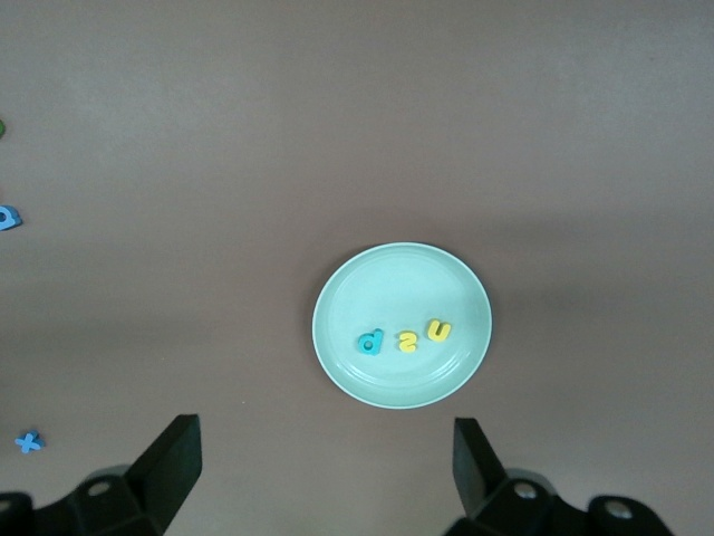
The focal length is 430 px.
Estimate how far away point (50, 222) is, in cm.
46.3
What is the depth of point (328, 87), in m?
0.432
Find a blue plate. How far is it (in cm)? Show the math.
Position in the image: (380, 302)
Opposite edges: (312, 325), (491, 325)
Span in pixels = 491 − 312 = 179 px
Actual span ≈ 19.7 cm
Distance from the camera = focal length × actual span / span in pixels = 430 × 19.7 / 179 = 47.3 cm
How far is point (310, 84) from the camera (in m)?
0.431
